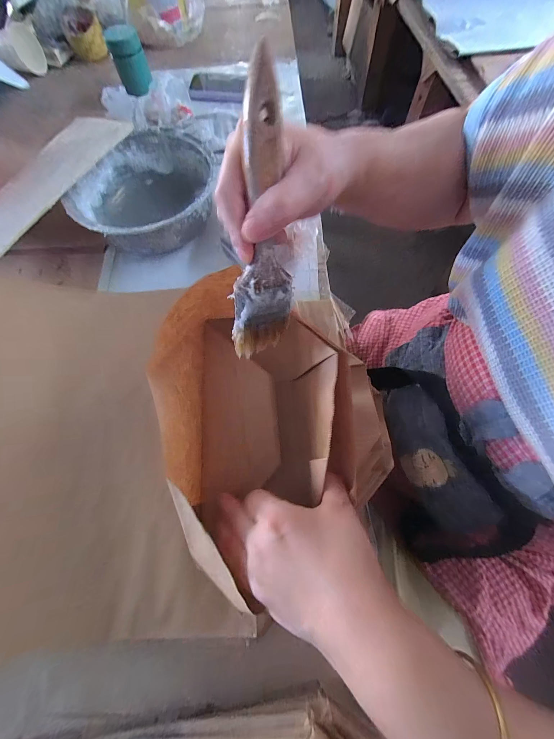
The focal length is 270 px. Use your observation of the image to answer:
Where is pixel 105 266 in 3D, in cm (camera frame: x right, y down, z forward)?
(-27.0, -16.2, 41.8)

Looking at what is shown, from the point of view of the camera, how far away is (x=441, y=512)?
297mm

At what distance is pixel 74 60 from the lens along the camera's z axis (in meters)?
0.662

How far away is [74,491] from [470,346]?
1.382ft

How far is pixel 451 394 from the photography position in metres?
0.279

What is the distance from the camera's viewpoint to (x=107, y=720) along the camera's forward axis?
235 mm

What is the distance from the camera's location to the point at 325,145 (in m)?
0.170

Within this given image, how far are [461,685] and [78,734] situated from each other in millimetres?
322

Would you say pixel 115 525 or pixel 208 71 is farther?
pixel 208 71

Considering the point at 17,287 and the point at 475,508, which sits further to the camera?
the point at 17,287

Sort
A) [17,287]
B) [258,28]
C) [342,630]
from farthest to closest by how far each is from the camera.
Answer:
[258,28] → [17,287] → [342,630]

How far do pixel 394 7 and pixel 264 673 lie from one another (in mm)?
1869

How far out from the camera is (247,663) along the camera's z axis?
258mm

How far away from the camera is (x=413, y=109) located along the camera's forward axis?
106.0 centimetres

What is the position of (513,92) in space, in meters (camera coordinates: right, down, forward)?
(0.172, -0.202, 0.193)

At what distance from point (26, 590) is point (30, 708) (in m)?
0.114

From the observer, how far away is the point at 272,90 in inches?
5.28

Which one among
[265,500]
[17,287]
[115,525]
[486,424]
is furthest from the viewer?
[17,287]

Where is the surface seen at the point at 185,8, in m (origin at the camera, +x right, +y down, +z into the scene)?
(-0.223, -0.883, 0.651)

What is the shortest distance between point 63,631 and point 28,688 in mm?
99

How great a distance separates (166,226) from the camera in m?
0.365

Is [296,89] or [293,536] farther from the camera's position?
[296,89]

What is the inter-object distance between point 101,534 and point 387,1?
1.792m
